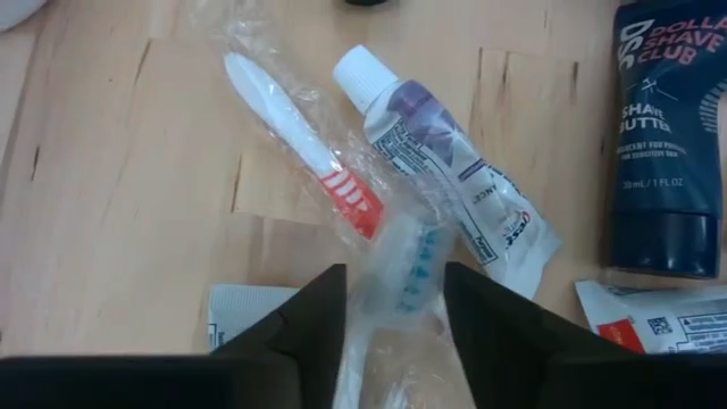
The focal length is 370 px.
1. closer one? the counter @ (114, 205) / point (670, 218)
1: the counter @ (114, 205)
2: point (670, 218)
2
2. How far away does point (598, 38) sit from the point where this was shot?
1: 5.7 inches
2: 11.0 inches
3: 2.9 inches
1
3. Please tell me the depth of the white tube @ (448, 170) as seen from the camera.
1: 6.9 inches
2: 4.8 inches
2
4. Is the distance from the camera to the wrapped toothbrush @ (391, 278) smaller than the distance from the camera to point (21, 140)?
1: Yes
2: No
1
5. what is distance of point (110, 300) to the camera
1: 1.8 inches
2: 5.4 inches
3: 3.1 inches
2
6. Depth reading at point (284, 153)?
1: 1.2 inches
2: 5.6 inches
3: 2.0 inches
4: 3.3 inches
2
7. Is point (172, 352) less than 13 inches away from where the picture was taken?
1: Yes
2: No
1
